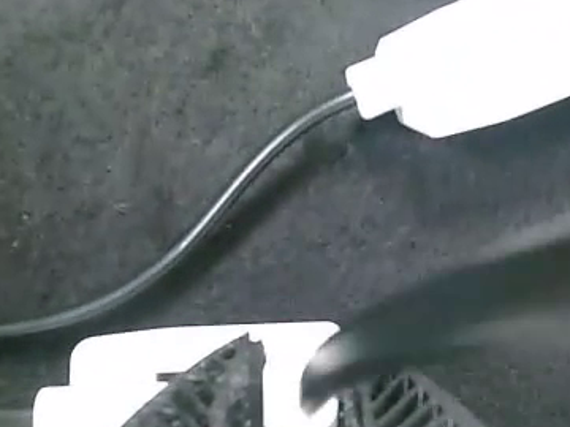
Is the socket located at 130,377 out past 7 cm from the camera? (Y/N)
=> Y.
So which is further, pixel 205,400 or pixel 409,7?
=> Pixel 409,7.
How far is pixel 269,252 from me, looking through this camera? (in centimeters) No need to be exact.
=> 14 cm.
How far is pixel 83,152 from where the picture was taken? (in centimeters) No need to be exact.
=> 14 cm.
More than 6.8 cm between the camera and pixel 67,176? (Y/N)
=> Y.
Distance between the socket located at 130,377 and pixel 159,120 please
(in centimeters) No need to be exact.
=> 5 cm.
